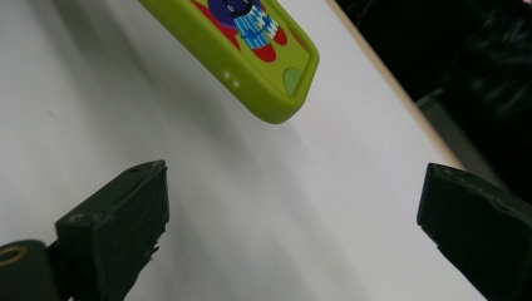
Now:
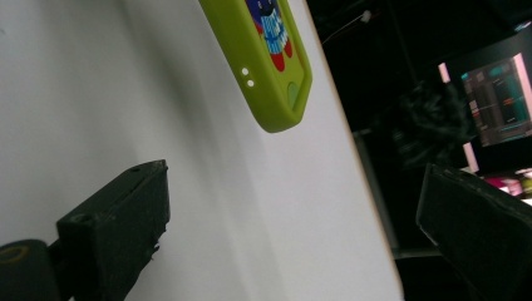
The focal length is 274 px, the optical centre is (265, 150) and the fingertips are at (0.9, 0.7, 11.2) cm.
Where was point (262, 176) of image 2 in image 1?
[306, 168]
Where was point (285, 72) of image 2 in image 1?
[277, 60]
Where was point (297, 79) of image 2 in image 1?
[299, 63]
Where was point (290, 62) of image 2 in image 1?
[284, 49]
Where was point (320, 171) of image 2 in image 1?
[377, 149]
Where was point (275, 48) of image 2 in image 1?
[259, 42]
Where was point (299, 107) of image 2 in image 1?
[300, 90]
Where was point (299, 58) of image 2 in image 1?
[299, 42]
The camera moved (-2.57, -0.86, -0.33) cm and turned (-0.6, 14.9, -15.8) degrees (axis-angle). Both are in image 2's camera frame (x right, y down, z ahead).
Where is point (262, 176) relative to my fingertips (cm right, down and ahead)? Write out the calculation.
Same point in image 1: (306, 168)
Lens distortion: small
With the camera's turn undone = (306, 168) rotated by (0.6, -14.9, 15.8) degrees = (229, 166)
Shift in x = 229 - 262 = -33 px
Pixels from centre = 229 - 265 = -36 px
Depth = (focal length × move right - pixels from centre × move ahead) / shift = (274 × (-2.57) - (-36) × (-0.33)) / (-33) = (-704.18 - 11.88) / (-33) = -716.06 / (-33) = 21.7 cm
Right of the camera = (x - centre x) × depth / focal length = (262 - 265) × 21.7 / 274 = -0.2 cm
Down from the camera = (y - centre y) × depth / focal length = (176 - 150) × 21.7 / 274 = 2.1 cm
From the fingertips = (right, down, depth) - fingertips = (-0.2, 2.1, 21.7) - (0.9, 0.7, 11.2) = (-1.1, 1.4, 10.5) cm
Would the fingertips close on that exact spot? no
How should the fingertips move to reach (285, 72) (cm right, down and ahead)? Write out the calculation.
Same point in image 1: (277, 60)
Lens distortion: small
With the camera's turn undone = (277, 60) rotated by (0.6, -14.9, 15.8) degrees = (231, 53)
Shift in x = 231 - 285 = -54 px
Pixels from centre = 231 - 265 = -34 px
Depth = (focal length × move right - pixels from centre × move ahead) / shift = (274 × (-2.57) - (-34) × (-0.33)) / (-54) = (-704.18 - 11.22) / (-54) = -715.4 / (-54) = 13.2 cm
Right of the camera = (x - centre x) × depth / focal length = (285 - 265) × 13.2 / 274 = 1.0 cm
Down from the camera = (y - centre y) × depth / focal length = (72 - 150) × 13.2 / 274 = -3.8 cm
From the fingertips = (right, down, depth) - fingertips = (1.0, -3.8, 13.2) - (0.9, 0.7, 11.2) = (0.1, -4.5, 2.0) cm
Would the fingertips close on that exact spot? no
